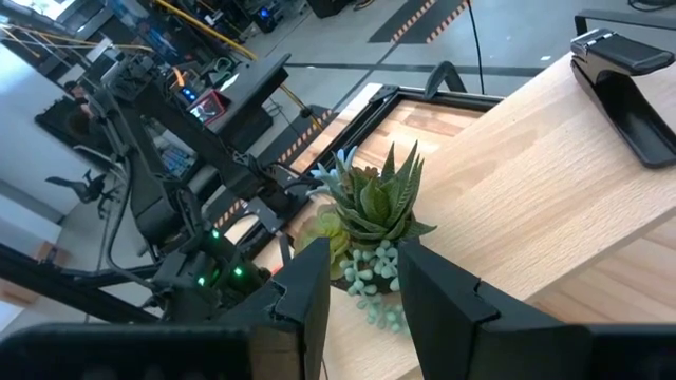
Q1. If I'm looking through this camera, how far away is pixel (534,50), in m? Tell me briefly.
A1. Roughly 2.166 metres.

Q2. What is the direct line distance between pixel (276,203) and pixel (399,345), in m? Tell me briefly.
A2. I'd say 0.511 metres.

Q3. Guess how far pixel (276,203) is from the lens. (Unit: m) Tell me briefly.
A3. That's 0.747 metres.

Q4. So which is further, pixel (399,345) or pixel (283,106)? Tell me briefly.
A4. I think pixel (283,106).

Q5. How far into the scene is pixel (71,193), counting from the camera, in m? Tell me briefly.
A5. Somewhere near 5.037 metres.

